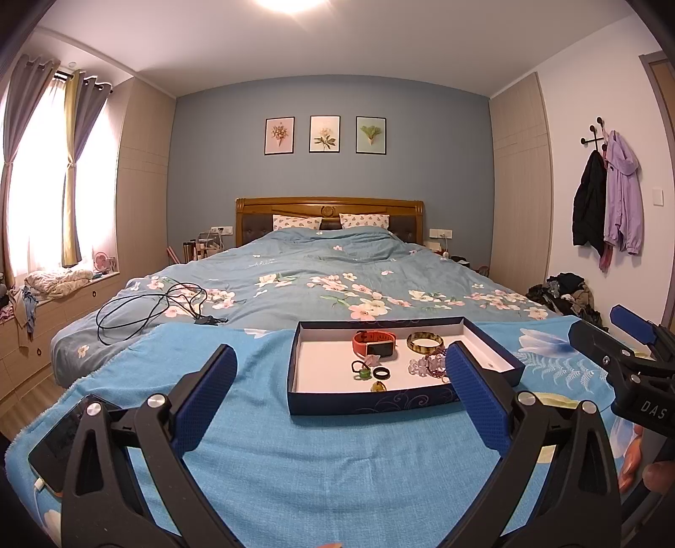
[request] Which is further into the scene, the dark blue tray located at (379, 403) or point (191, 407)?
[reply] The dark blue tray located at (379, 403).
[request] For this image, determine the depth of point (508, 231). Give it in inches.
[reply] 85.6 in.
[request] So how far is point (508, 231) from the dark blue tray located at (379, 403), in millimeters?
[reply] 2576 mm.
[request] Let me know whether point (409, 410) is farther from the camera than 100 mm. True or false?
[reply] True.
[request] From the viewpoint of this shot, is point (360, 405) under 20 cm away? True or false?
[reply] False.
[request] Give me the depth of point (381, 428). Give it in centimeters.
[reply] 22.6 cm.
